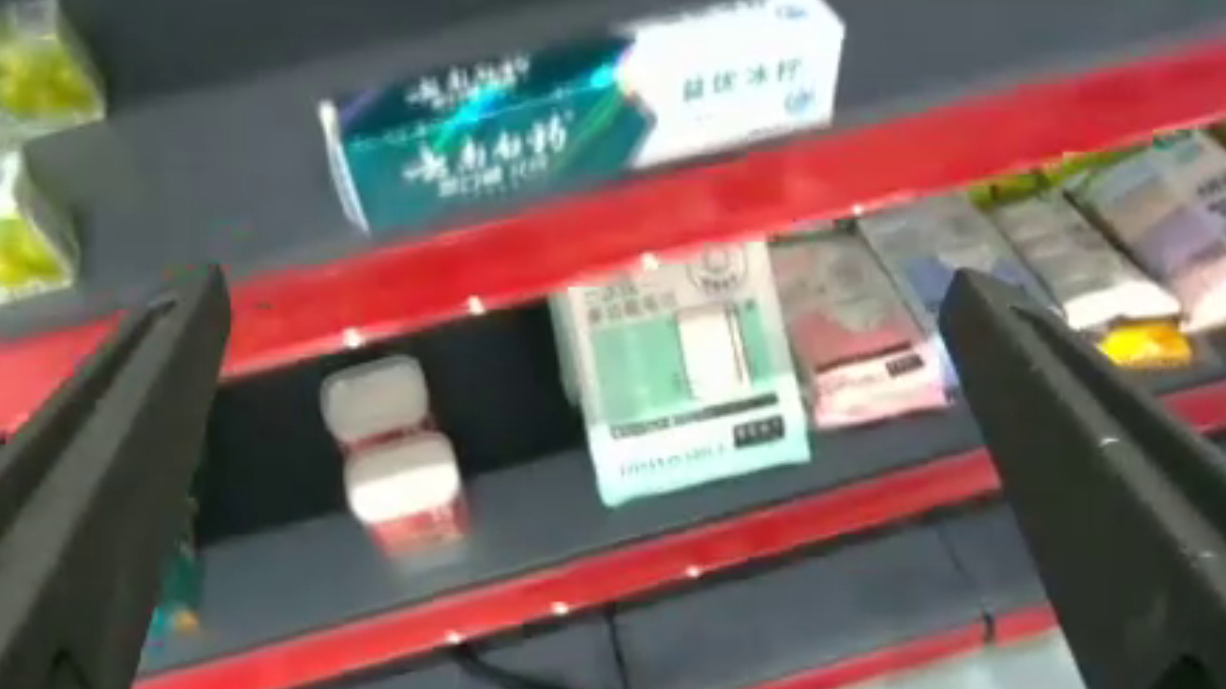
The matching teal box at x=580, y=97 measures 59 millimeters across.
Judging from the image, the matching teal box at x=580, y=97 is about 222 millimeters long.
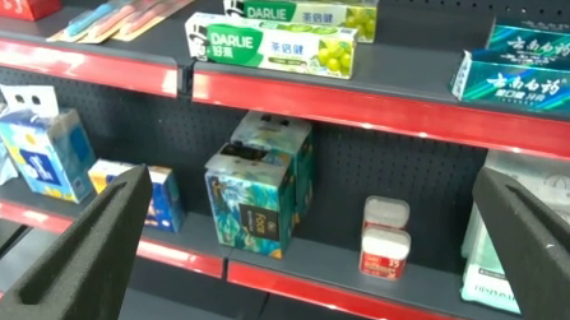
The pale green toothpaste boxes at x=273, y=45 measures 57 millimeters across.
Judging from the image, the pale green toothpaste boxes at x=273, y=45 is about 216 millimeters long.
